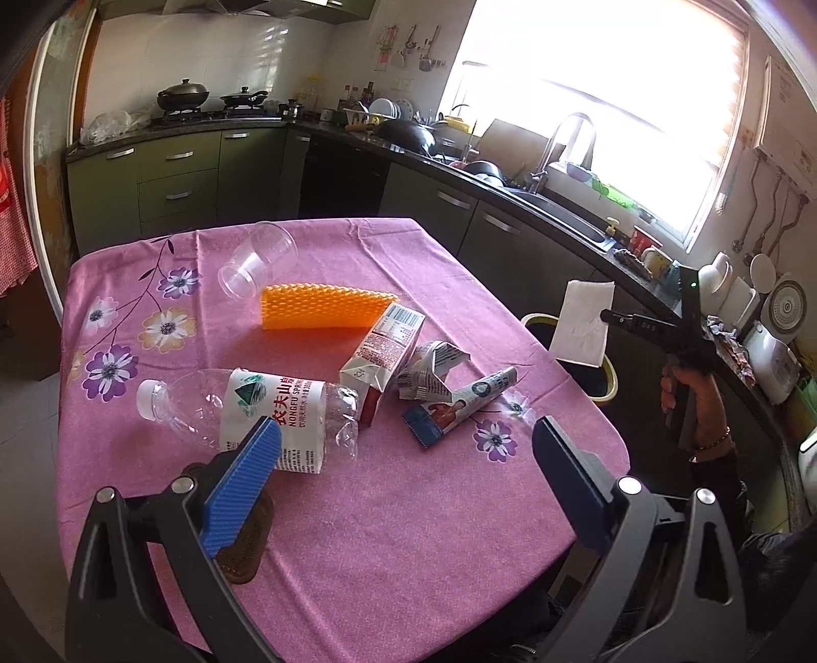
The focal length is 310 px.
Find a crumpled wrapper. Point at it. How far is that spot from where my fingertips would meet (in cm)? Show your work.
Where the fingertips would meet: pixel (405, 415), depth ~ 13.1 cm
Crumpled wrapper: pixel (429, 367), depth ~ 28.0 cm
Forward = object depth - fingertip depth = 28.0 - 13.1 = 14.9 cm
Right of the fingertips ~ 2.2 cm
Down from the fingertips ~ -0.4 cm
Distance = sqrt(forward**2 + right**2 + down**2) = sqrt(14.9**2 + 2.2**2 + (-0.4)**2) = 15.1 cm
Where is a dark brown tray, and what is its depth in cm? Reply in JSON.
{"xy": [245, 541], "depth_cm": 14.6}
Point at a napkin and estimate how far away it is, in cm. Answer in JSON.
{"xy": [582, 322], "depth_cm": 41.0}
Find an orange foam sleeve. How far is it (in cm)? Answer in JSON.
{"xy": [322, 306], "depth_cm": 30.0}
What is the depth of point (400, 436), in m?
0.262
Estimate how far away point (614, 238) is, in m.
0.997
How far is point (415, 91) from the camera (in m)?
1.416
